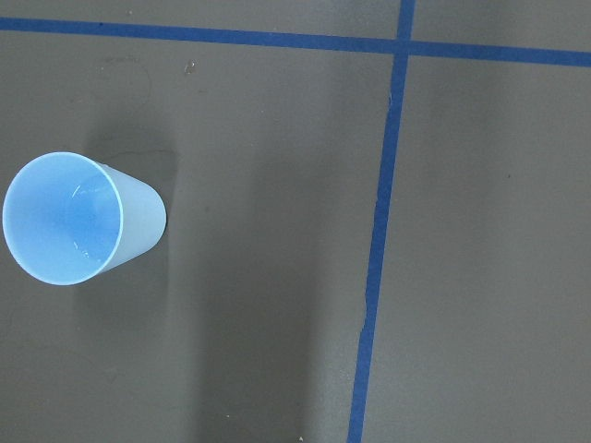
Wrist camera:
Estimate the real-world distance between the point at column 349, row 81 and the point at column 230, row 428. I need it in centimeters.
27.2
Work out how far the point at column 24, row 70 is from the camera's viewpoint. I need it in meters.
0.336
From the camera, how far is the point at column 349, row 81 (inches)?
12.0
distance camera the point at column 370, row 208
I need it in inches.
12.0
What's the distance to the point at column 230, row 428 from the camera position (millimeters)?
322
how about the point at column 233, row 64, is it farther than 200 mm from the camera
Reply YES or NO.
YES
